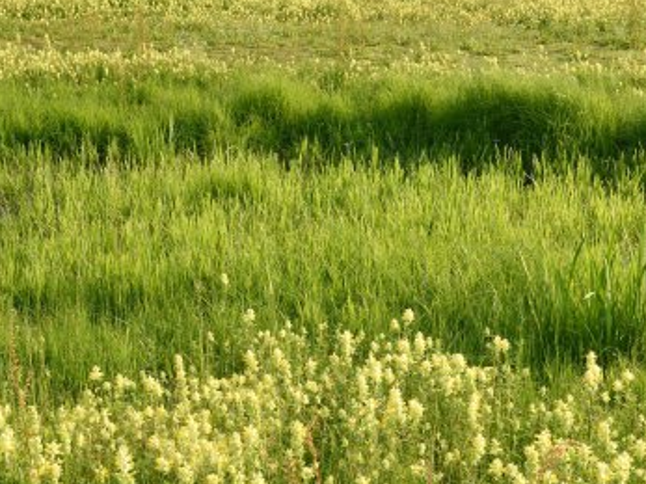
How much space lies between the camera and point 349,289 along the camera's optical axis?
213 inches

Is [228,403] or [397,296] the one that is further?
[397,296]

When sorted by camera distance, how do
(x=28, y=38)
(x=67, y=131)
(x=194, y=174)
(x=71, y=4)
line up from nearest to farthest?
(x=194, y=174) < (x=67, y=131) < (x=28, y=38) < (x=71, y=4)

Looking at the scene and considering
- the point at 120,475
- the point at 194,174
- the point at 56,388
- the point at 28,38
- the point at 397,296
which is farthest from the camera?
the point at 28,38

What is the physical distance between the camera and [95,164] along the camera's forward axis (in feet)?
28.0

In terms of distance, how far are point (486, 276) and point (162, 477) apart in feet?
8.32

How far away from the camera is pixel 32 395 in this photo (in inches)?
170

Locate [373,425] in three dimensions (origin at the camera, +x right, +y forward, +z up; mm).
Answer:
(161, 3420, -587)

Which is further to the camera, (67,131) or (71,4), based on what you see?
(71,4)

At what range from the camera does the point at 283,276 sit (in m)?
5.67

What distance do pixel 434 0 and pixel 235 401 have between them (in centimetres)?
1648

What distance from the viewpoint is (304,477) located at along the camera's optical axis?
3155mm

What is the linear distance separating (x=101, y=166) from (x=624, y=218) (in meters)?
4.41

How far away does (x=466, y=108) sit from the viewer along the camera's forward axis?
956 centimetres

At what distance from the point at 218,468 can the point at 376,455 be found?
55 centimetres

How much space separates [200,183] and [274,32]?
8.51 metres

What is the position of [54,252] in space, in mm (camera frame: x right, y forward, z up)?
(-1573, 6171, -58)

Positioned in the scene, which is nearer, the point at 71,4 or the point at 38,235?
the point at 38,235

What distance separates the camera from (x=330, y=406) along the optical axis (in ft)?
13.0

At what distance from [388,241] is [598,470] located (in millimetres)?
3130

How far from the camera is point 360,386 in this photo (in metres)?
3.66

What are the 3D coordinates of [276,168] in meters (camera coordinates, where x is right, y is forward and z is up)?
(-0.36, 8.07, 0.57)

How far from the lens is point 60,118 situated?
9.60m
